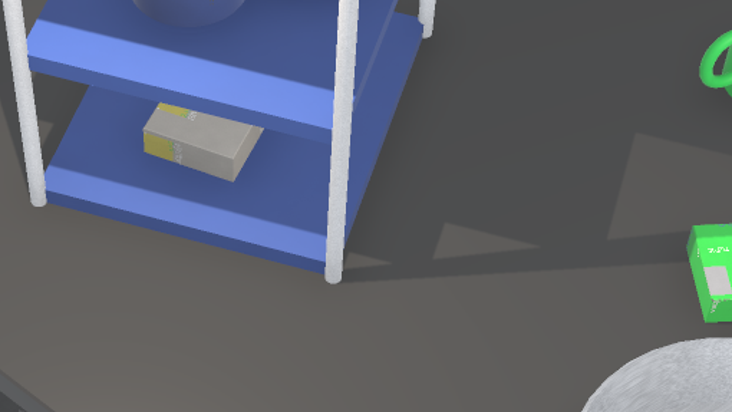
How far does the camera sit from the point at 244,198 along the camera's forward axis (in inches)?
57.39

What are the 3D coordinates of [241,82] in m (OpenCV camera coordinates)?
(-0.085, -0.084, 1.332)

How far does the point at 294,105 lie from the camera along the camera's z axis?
1321 mm

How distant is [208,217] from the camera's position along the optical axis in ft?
4.740

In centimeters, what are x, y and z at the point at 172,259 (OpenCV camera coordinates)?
(-14.3, 3.9, 143.8)

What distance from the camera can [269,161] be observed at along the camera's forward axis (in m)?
1.481

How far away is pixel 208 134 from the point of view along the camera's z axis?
57.40 inches

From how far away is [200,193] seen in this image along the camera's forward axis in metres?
1.459

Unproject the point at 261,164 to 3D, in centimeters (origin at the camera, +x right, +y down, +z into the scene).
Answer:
(-7.9, -3.2, 147.9)

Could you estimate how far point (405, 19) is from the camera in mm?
1582

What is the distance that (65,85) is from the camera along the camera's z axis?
1.541m

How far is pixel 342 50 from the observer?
4.063 ft
